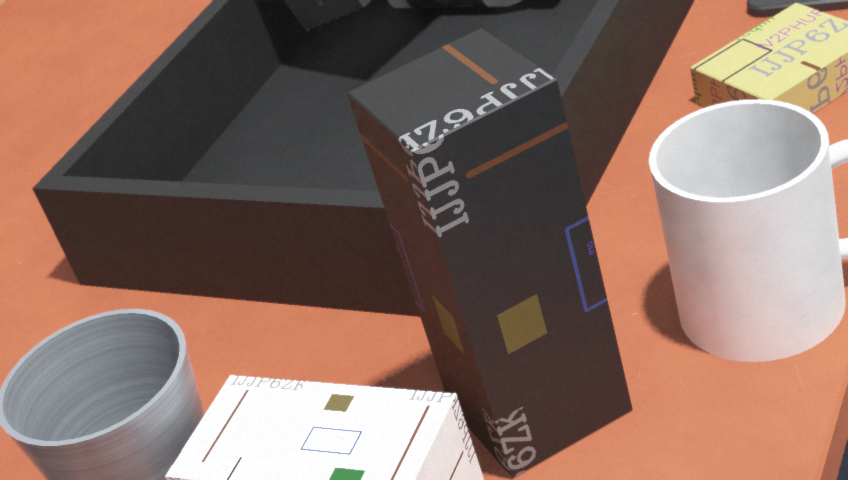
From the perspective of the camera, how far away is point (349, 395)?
0.65 m

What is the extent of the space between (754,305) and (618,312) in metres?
0.09

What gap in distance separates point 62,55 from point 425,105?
658 millimetres

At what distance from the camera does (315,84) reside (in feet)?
3.41

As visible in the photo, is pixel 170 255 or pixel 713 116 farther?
pixel 170 255

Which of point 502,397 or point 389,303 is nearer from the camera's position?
point 502,397

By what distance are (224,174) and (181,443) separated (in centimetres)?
33.3

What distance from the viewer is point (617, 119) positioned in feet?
2.90

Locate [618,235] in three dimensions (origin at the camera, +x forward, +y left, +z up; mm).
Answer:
(819, -108, 2)

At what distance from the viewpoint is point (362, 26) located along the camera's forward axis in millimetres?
1092

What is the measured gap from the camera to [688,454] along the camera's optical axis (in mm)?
676

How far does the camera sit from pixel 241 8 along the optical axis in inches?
40.48

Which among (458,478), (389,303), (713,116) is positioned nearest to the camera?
(458,478)

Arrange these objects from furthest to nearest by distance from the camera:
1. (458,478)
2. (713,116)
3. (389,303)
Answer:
(389,303), (713,116), (458,478)

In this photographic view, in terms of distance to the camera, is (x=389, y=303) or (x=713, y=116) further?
(x=389, y=303)

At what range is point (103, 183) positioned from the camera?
85.6 cm

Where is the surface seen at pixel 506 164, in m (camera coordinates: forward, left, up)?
(0.607, -0.034, 0.031)

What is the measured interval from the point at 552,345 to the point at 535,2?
44.7cm

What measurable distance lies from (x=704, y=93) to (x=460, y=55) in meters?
0.30

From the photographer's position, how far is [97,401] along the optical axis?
723 mm

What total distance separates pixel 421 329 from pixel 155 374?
152 mm

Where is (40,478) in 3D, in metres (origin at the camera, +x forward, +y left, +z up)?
(0.777, 0.202, -0.126)

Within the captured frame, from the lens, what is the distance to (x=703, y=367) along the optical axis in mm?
719
